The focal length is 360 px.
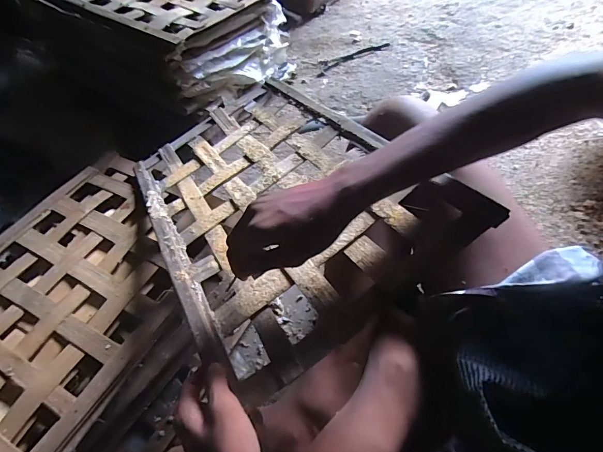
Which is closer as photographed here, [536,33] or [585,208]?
[585,208]

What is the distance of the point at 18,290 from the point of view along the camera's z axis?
53.0cm

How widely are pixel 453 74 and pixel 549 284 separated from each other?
0.734 meters

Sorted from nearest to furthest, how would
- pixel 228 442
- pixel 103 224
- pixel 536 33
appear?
pixel 228 442
pixel 103 224
pixel 536 33

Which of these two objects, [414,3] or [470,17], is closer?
[470,17]

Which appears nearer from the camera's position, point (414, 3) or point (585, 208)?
point (585, 208)

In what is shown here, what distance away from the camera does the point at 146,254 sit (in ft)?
1.854

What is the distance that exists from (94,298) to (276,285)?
1.010ft

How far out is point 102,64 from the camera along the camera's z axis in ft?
2.657

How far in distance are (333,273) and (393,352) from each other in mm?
131

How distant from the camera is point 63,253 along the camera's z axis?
56.7 cm

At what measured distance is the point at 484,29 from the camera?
1045 millimetres

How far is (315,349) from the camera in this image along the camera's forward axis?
1.091 feet

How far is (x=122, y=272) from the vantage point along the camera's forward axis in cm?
54.6

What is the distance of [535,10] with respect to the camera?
1099mm

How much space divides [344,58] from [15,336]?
986mm

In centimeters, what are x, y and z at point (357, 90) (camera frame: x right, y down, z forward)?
(14.3, -34.4, 92.2)

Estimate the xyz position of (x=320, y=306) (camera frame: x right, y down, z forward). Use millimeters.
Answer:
(19, 80, 360)

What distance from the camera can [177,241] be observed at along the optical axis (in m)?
0.504

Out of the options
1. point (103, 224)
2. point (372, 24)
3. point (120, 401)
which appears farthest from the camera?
point (372, 24)

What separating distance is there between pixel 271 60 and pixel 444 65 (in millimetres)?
463

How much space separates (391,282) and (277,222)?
120 millimetres

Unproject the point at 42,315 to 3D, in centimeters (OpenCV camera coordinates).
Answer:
(-36.3, 12.5, 50.7)
